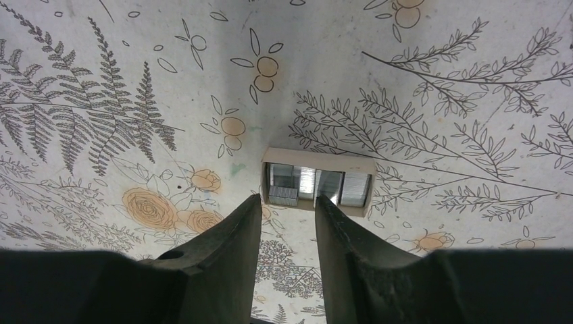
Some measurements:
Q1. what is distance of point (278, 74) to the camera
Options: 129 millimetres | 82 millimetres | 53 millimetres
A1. 129 millimetres

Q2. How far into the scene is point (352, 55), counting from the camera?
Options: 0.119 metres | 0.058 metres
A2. 0.119 metres

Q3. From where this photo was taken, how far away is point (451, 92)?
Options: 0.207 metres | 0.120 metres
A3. 0.120 metres

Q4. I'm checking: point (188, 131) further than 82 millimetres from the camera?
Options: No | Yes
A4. Yes

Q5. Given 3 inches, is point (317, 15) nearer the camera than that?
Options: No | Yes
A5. No

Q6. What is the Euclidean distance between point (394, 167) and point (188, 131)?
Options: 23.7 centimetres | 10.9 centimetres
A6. 10.9 centimetres

